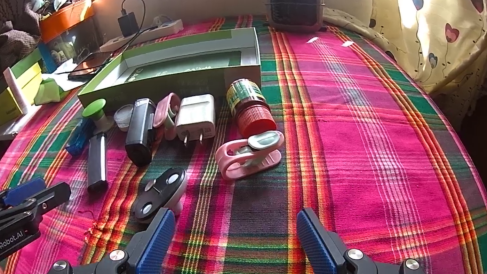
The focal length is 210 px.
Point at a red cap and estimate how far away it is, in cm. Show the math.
Location: (255, 120)
Edge pixels: (237, 125), (271, 115)
Size in the image = √((271 - 237)² + (125 - 115)²) = 35 px
Actual size ≈ 2.7 cm
Depth = focal length · actual size / size in the image = 210 · 2.7 / 35 = 16.2 cm
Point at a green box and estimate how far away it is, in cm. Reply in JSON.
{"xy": [201, 63], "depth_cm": 29.5}
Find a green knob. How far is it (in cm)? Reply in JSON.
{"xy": [95, 109], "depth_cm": 20.0}
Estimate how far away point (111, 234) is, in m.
0.132
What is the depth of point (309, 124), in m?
0.183
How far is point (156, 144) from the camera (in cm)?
19.0
